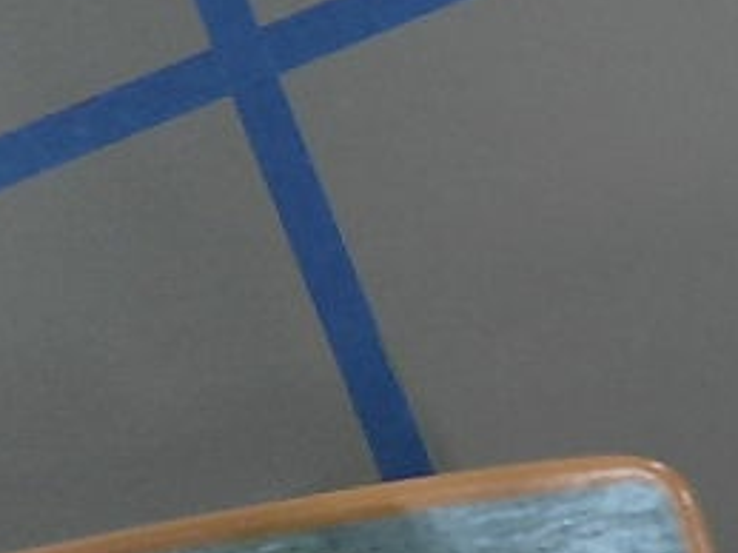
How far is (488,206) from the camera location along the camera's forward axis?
0.260 m

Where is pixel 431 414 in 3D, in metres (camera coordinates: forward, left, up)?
(0.256, -0.012, -0.027)

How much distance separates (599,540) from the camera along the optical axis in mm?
186

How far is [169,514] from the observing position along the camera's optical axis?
0.263m

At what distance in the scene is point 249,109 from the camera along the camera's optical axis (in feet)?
0.891

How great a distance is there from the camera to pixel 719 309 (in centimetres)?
24.9

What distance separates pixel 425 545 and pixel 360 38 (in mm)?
115

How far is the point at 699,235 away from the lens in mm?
252

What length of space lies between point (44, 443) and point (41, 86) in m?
0.071

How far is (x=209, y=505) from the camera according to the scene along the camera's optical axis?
0.262 metres

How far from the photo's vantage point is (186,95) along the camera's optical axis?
274mm

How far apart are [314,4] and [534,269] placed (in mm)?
69

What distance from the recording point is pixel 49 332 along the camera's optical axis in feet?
0.895

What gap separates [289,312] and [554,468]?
0.090m

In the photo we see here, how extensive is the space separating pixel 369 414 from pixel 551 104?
7.0 centimetres

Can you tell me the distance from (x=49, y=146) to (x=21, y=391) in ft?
0.161

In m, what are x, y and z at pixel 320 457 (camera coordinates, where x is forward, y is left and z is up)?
(0.259, 0.009, -0.035)

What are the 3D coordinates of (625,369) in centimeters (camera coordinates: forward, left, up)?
(25.1, -4.9, -1.8)
